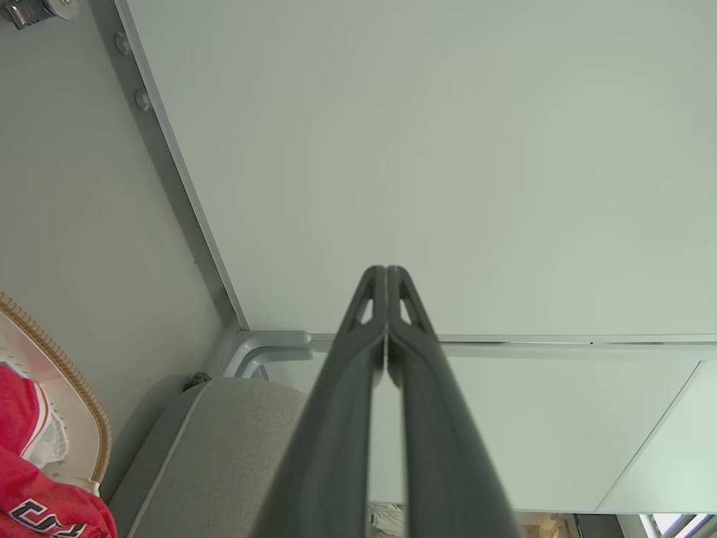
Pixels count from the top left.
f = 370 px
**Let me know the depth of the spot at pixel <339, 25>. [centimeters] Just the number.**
59.1

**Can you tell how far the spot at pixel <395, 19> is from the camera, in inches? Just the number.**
22.7

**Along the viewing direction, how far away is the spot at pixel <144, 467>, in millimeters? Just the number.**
643

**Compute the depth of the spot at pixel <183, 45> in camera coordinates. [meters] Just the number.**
0.630

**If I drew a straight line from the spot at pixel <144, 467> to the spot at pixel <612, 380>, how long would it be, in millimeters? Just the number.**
1029

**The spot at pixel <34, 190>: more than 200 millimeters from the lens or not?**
yes

